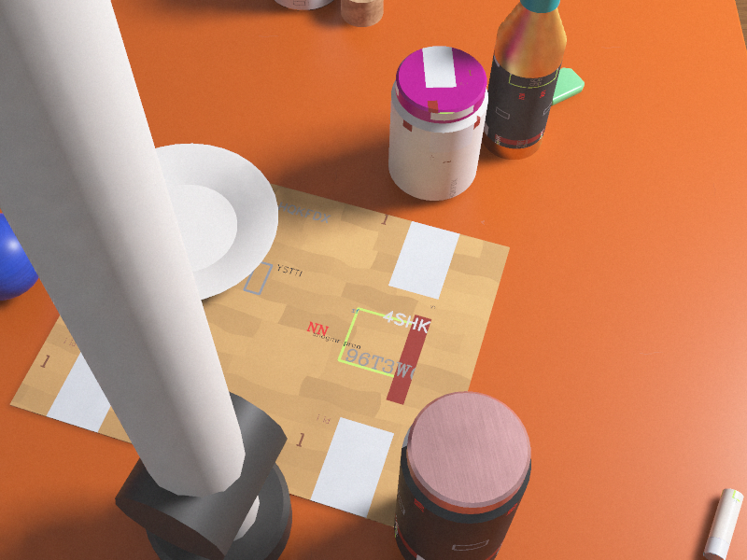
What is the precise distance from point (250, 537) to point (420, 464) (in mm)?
158

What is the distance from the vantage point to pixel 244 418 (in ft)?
1.845

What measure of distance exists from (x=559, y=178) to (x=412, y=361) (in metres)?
0.219

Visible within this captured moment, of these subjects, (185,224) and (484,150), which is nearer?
(185,224)

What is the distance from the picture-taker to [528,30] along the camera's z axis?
2.360 feet

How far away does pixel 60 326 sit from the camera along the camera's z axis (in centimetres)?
74.0

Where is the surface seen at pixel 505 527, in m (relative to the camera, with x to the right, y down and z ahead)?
(0.078, 0.147, 0.571)

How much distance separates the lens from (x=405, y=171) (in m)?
0.783

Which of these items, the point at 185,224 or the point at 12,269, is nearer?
the point at 12,269

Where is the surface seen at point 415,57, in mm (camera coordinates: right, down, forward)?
(33, -171, 741)

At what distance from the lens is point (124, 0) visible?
93.0 centimetres

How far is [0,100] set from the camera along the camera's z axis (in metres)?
0.263

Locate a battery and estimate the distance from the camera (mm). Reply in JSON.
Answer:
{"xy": [724, 525], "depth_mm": 652}

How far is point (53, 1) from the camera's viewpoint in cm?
24.6

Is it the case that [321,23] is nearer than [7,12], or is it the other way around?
[7,12]

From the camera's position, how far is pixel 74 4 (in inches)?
9.94

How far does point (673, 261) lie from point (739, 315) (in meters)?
0.066
